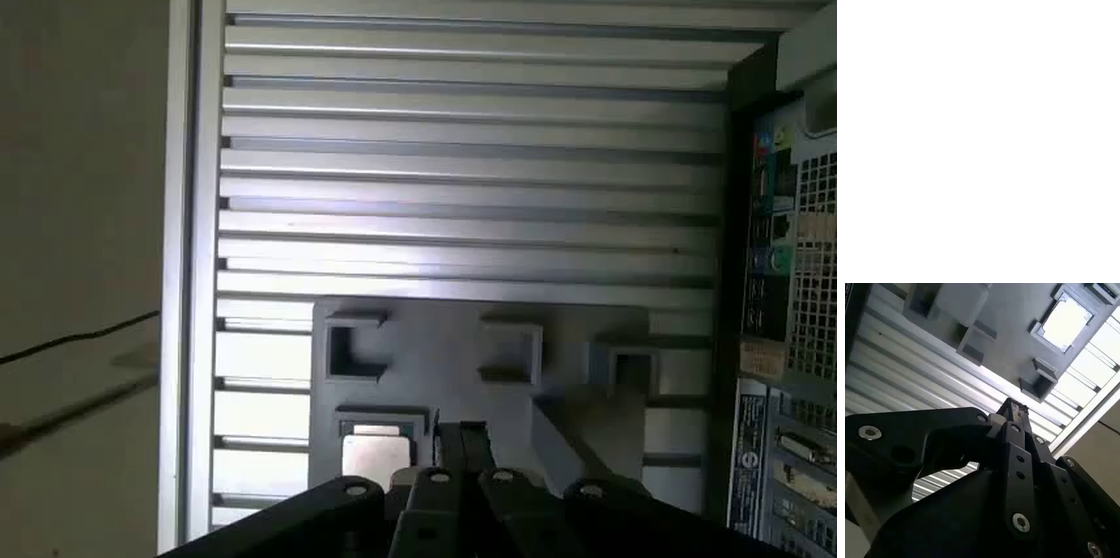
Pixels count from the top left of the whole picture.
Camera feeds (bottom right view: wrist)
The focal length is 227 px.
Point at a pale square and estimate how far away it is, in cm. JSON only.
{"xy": [1065, 322], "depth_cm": 27.0}
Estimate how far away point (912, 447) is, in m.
0.074
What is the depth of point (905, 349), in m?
0.306
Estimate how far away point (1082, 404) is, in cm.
35.3
